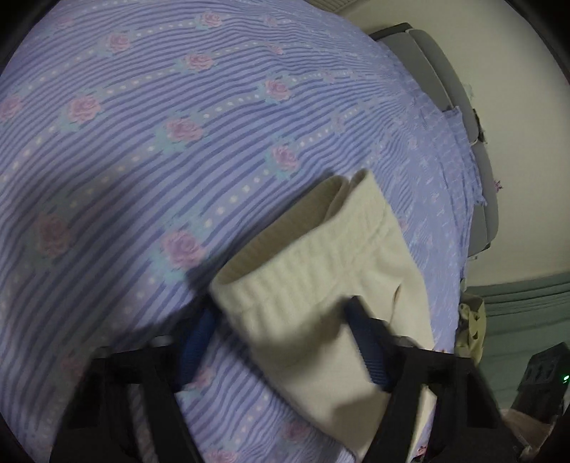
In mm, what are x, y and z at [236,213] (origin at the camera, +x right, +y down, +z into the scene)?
(-22, -14, 106)

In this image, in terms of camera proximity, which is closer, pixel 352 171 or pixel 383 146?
pixel 352 171

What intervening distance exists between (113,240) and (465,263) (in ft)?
5.619

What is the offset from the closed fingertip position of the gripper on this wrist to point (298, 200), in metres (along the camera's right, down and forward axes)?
(0.011, -0.060, 0.001)

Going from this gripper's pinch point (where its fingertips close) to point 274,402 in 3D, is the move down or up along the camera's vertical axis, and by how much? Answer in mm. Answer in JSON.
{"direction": "down", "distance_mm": 58}

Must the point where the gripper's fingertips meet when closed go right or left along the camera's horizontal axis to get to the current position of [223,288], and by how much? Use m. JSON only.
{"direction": "left", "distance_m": 0.022}

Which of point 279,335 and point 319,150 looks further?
point 319,150

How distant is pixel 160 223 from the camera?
0.083 meters

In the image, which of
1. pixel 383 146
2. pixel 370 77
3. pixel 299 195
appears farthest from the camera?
pixel 370 77

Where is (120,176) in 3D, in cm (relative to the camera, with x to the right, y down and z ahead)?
(-6.9, -2.8, 7.3)

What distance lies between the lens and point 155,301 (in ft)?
0.257

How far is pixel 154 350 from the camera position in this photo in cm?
6.2

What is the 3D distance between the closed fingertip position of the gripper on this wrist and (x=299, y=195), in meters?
0.064

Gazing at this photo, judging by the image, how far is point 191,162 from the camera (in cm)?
9.4

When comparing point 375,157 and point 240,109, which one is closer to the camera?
point 240,109

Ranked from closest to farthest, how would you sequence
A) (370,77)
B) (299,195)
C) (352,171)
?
(299,195), (352,171), (370,77)

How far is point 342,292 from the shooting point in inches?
4.40

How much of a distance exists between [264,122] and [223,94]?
32 millimetres

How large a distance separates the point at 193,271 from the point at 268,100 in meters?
0.119

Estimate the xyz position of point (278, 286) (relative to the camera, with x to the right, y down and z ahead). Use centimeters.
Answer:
(-0.1, 1.8, 8.7)

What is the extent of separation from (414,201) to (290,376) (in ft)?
1.002

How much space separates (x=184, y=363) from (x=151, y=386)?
1.8 cm

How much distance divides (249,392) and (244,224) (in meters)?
0.089

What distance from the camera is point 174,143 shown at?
0.291 ft

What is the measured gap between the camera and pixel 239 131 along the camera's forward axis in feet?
0.367

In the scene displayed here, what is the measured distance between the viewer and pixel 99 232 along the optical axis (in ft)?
0.215

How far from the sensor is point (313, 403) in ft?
0.314
